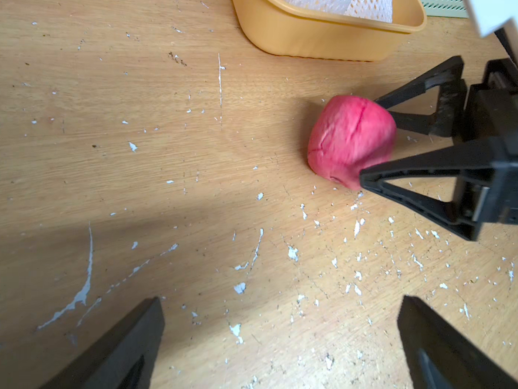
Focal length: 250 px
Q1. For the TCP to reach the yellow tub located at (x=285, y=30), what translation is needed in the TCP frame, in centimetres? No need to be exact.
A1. right by 1cm, up by 9cm, forward by 22cm

